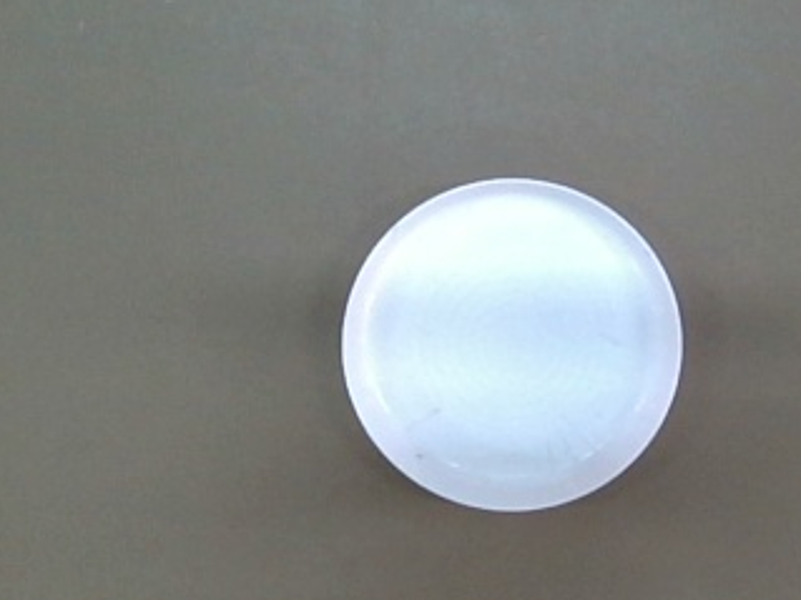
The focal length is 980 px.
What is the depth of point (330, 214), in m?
0.526
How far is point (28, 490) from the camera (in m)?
0.558
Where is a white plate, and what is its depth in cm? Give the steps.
Location: (510, 345)
Edges: (346, 312), (676, 378)
Span in the image = √((676 - 346)² + (378 - 312)²) = 337 px
Actual span ≈ 18.3 cm
Depth = focal length · actual span / span in the image = 980 · 18.3 / 337 = 53.2 cm
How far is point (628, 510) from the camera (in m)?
0.564
